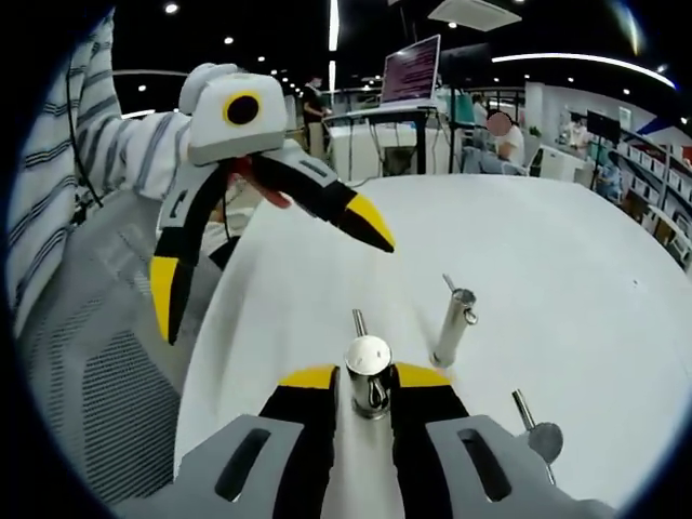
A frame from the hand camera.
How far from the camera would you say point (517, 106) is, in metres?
3.304 metres.
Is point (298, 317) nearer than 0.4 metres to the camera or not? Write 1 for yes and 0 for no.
1
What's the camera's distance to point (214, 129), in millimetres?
The depth is 111 millimetres.
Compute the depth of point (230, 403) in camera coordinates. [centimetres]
Around 12.2 centimetres.
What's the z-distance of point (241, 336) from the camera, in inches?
Roughly 6.8 inches from the viewpoint.
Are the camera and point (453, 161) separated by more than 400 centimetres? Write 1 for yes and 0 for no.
0
